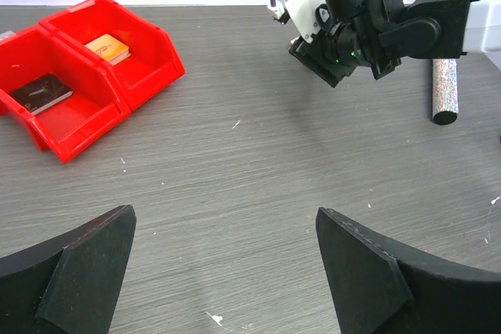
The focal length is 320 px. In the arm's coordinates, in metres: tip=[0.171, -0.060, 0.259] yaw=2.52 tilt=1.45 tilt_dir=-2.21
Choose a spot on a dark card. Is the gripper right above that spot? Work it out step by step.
Dark card: at (38, 94)
Going straight down, the gripper lands at: (193, 310)
Gap right in the picture ≈ -0.249 m
Gap up in the picture ≈ 0.287 m
Picture right, in the arm's axes = (cos(yaw), sin(yaw)) = (cos(2.52), sin(2.52)) = (-0.813, 0.582)
Picture up, in the arm's axes = (-sin(yaw), cos(yaw)) = (-0.582, -0.813)
Move = gap right × picture right + gap up × picture up = -0.249 × (-0.813, 0.582) + 0.287 × (-0.582, -0.813) = (0.035, -0.378) m
Goal = tip + move = (0.171, -0.060) + (0.035, -0.378) = (0.206, -0.438) m
Length of the move = √(0.035² + (-0.378)²) = 0.380 m
Lined up (within 0.02 m)? 0.380 ≥ 0.02, so no
